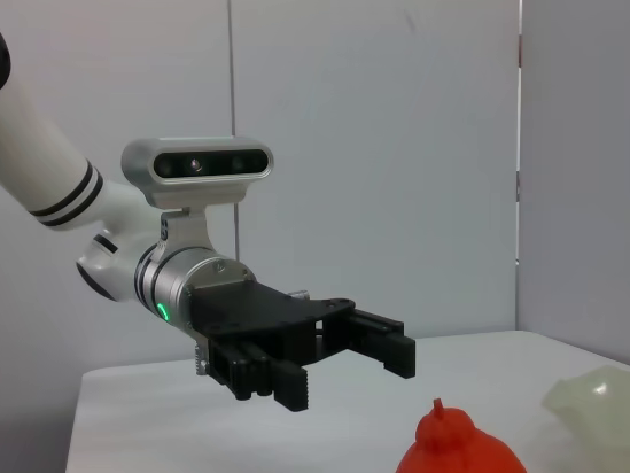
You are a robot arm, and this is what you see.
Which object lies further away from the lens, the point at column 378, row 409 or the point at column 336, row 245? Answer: The point at column 336, row 245
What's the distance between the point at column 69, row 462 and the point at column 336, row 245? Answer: 0.458 metres
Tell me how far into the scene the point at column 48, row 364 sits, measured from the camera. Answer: 0.818 metres
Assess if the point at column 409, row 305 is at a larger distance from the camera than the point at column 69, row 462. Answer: Yes
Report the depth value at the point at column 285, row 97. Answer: 0.879 metres
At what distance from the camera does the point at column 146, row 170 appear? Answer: 0.392 metres
